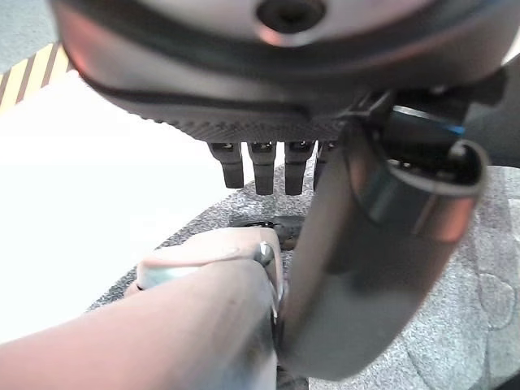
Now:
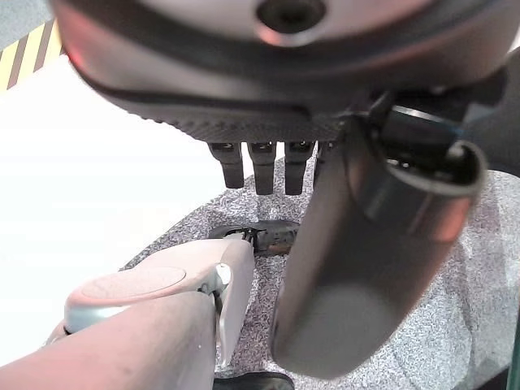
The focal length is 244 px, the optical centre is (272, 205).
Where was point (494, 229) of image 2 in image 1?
[506, 229]
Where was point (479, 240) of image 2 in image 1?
[491, 240]
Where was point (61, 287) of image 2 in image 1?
[83, 275]
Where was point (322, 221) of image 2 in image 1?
on the gripper
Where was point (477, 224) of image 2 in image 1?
[489, 224]
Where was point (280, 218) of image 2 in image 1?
[295, 213]
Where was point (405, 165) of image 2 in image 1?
on the gripper
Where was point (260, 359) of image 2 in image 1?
hidden
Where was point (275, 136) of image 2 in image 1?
on the gripper
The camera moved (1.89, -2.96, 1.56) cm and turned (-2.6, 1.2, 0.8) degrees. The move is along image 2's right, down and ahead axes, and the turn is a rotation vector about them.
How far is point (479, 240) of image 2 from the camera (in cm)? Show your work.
Match in image 1: (491, 240)
Lens distortion: small
Without the rotation = (491, 240) rotated by (2.6, -1.2, -0.8) degrees = (481, 225)
Disparity in y = 225 - 240 = -15 px
Pixels from centre = 225 - 205 = 20 px
Depth = (focal length * move down - pixels from centre * move ahead) / disparity = (244 * (-2.96) - 20 * 1.56) / (-15) = (-722.24 - 31.2) / (-15) = -753.44 / (-15) = 50.2 cm
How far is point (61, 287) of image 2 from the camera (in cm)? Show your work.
Match in image 1: (83, 275)
Lens distortion: small
Without the rotation = (83, 275) rotated by (2.6, -1.2, -0.8) degrees = (78, 267)
Disparity in y = 267 - 287 = -20 px
Pixels from centre = 267 - 205 = 62 px
Depth = (focal length * move down - pixels from centre * move ahead) / disparity = (244 * (-2.96) - 62 * 1.56) / (-20) = (-722.24 - 96.72) / (-20) = -818.96 / (-20) = 40.9 cm
